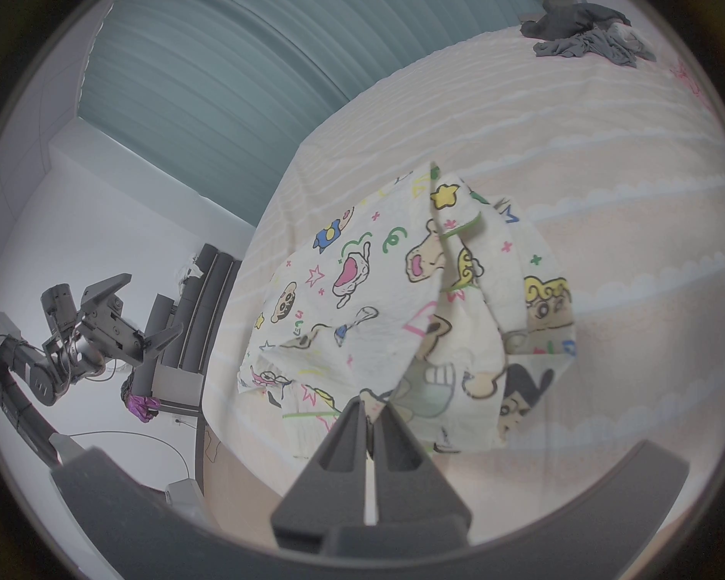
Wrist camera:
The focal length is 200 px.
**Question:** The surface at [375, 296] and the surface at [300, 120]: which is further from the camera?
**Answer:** surface at [300, 120]

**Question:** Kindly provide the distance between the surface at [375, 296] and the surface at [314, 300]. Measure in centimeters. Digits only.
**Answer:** 8.2

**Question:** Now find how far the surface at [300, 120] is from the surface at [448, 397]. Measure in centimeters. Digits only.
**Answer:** 173.7

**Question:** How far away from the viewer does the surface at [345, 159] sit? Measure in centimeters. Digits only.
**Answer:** 39.9

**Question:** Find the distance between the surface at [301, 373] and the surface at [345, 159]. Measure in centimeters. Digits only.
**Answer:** 44.1

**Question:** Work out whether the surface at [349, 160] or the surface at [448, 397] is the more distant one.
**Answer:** surface at [349, 160]

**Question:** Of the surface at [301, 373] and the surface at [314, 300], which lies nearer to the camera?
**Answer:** surface at [301, 373]

